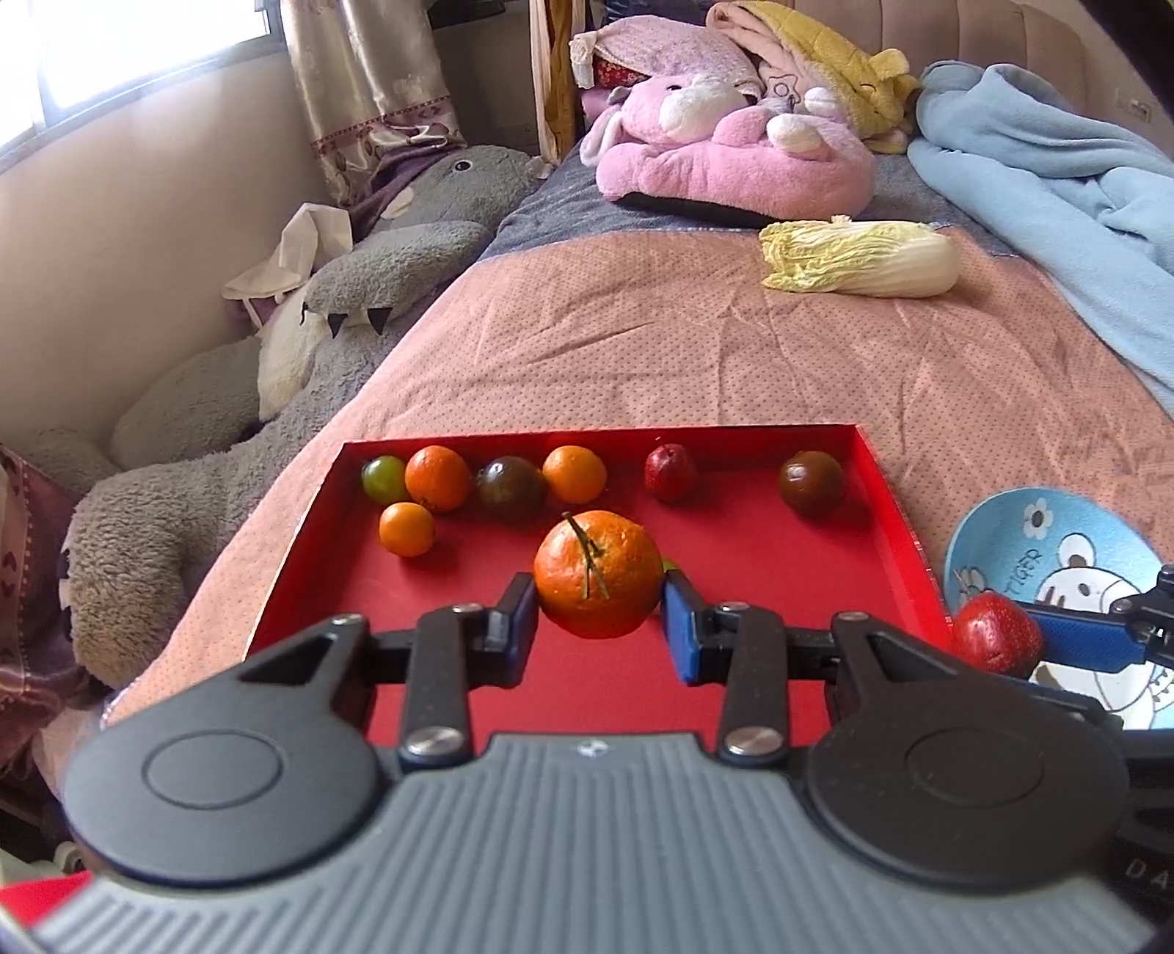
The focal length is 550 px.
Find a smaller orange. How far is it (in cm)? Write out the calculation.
Location: (438, 478)
Edges: (409, 461), (468, 496)
Apparent size = √((468 - 409)² + (496 - 461)²) = 69 px
Real size ≈ 4.0 cm
Distance from the camera = focal length × real size / apparent size = 550 × 4.0 / 69 = 31.9 cm
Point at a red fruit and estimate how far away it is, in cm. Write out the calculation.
Location: (670, 472)
Edges: (654, 449), (683, 496)
Apparent size = √((683 - 654)² + (496 - 449)²) = 55 px
Real size ≈ 3.1 cm
Distance from the camera = focal length × real size / apparent size = 550 × 3.1 / 55 = 31.0 cm
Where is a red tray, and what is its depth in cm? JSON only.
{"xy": [735, 538], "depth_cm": 29.5}
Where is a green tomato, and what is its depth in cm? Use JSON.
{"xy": [385, 488], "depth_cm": 31.2}
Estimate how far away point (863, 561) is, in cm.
27.3
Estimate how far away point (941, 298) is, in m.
0.462
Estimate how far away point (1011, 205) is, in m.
0.510
